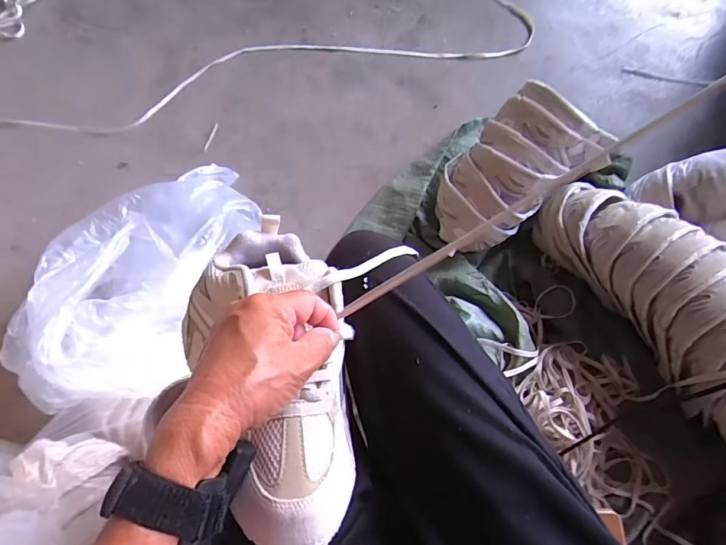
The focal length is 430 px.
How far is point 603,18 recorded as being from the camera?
0.978 m

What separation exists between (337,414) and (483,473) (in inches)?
4.38

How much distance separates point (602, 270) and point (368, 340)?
1.601 feet

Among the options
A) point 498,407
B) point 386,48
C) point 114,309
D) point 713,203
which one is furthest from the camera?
point 386,48

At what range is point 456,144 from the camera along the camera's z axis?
2.766ft

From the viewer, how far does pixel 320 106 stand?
0.867 metres

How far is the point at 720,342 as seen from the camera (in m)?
0.533

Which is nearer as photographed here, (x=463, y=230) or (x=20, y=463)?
(x=20, y=463)

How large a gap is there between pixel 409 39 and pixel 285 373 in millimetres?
903

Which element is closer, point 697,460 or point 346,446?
point 346,446

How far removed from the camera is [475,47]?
939 millimetres

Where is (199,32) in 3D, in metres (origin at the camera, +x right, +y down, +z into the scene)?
(-0.365, -0.533, 0.953)

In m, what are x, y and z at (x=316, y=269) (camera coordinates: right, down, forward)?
(-0.039, -0.002, 0.354)

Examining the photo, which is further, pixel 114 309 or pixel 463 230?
pixel 463 230

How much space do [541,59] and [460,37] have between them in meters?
0.185

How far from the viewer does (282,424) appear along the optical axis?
294mm

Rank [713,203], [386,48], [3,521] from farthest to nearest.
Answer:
[386,48] → [713,203] → [3,521]

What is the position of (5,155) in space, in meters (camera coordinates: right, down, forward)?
(-0.713, -0.231, 0.838)

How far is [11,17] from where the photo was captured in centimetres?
93.9

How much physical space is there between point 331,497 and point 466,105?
803mm

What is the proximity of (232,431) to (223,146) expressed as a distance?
74.4 cm

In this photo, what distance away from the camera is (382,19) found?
37.56 inches

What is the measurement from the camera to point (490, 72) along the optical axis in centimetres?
92.8
